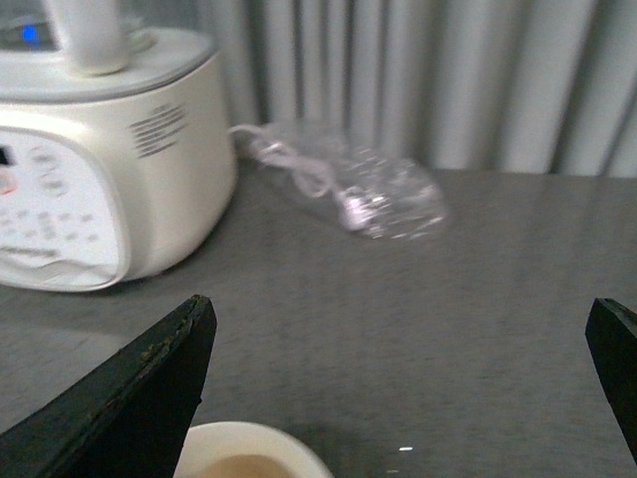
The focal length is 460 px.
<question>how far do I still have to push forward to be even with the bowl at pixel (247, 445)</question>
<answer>0.061m</answer>
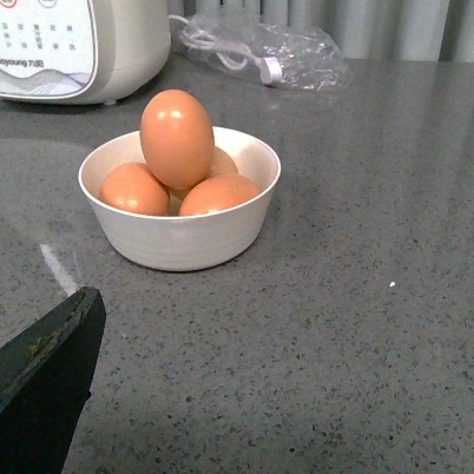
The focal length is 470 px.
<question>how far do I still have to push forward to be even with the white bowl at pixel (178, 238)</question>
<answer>0.124m</answer>
